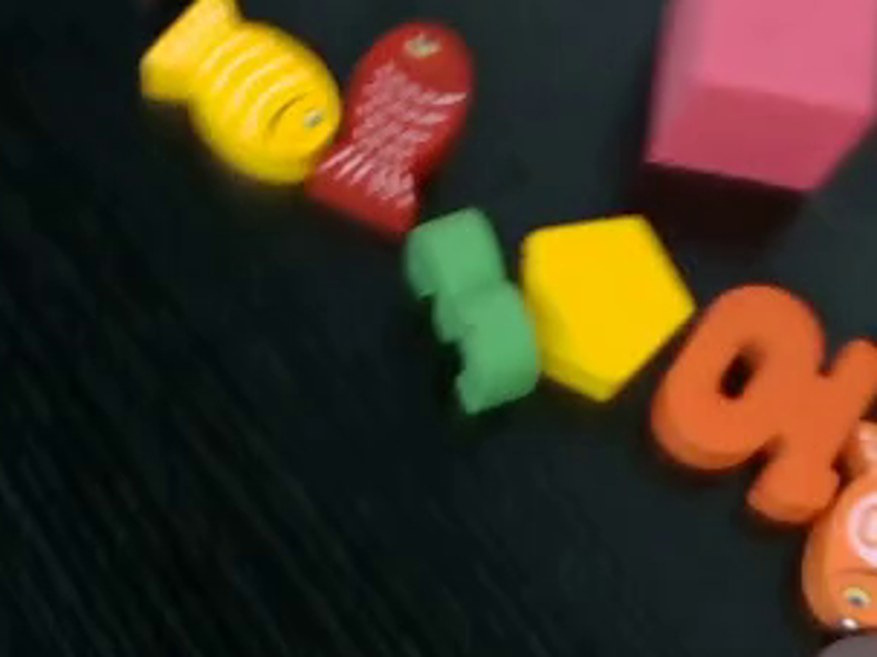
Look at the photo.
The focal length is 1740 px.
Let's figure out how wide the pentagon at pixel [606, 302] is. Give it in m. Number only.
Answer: 0.030
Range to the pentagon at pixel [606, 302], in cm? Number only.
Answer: 34.4
